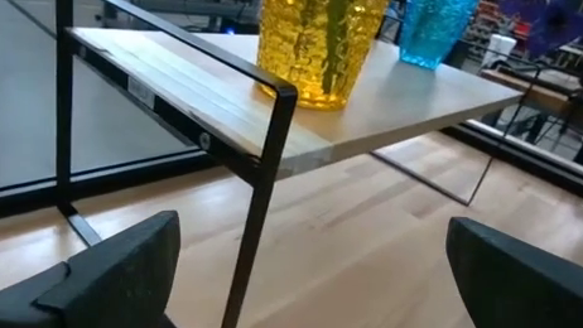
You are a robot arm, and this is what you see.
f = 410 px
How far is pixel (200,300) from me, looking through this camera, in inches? 11.1
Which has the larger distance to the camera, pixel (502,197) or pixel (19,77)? pixel (19,77)
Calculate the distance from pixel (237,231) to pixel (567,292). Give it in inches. 12.1
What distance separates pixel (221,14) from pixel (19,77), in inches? 60.3
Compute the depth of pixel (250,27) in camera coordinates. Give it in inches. 127.1
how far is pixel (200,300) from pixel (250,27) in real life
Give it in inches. 125.4
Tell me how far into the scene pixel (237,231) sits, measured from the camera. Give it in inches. 14.1
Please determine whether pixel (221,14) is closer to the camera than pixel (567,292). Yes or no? No
